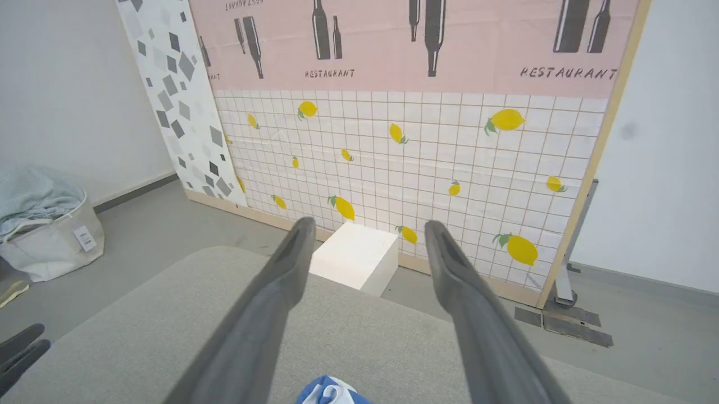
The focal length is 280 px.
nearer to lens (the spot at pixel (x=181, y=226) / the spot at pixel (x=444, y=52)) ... the spot at pixel (x=444, y=52)
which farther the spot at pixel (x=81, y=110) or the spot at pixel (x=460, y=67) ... the spot at pixel (x=81, y=110)
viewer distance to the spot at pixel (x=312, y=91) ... 0.868 meters
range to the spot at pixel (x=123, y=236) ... 1.356 meters
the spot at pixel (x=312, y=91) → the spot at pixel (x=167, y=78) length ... 0.787 meters
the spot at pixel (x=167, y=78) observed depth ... 1.187 meters
